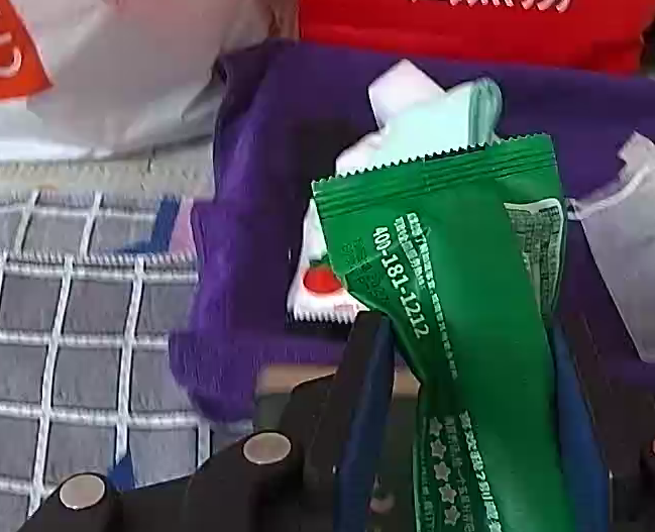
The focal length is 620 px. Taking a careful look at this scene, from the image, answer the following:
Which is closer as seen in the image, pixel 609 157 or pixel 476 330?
pixel 476 330

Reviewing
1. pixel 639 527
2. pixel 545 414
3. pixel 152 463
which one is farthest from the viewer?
pixel 152 463

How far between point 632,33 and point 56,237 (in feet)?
1.21

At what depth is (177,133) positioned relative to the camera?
350mm

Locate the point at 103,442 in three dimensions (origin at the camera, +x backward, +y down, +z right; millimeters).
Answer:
(-275, 85, -109)

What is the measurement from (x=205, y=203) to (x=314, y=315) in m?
0.08

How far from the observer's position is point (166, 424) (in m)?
0.28

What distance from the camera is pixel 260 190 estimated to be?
0.31 metres

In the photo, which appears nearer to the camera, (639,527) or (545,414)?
(639,527)

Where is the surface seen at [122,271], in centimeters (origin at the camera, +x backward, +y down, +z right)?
(-32.3, 0.5, -11.1)

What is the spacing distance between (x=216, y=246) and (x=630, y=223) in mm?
214

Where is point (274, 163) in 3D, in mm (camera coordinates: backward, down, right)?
(-322, -53, -29)

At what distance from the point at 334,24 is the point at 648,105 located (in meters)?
0.21

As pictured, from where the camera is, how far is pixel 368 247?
12.9 cm

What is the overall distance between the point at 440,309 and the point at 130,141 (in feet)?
0.89

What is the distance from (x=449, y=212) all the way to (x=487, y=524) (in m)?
0.06

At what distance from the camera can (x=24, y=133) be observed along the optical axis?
1.074 feet

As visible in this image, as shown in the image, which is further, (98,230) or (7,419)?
(98,230)

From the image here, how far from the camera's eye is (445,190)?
12.8 cm

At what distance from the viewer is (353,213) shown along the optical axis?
0.13m

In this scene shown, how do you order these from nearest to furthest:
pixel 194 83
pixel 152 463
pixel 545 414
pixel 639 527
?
1. pixel 639 527
2. pixel 545 414
3. pixel 152 463
4. pixel 194 83

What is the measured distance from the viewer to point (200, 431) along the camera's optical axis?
0.901 feet

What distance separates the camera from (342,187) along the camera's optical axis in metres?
0.14
